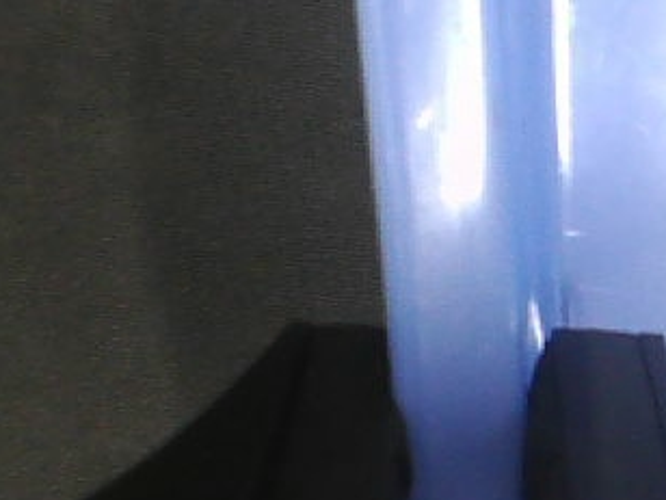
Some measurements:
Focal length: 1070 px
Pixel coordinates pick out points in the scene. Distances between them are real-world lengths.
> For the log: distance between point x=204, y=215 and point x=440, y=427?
My estimate is 7.1 inches.
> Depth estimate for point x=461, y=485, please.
4.1 inches.
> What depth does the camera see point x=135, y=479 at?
3.3 inches, roughly.
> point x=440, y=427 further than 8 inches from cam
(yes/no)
no
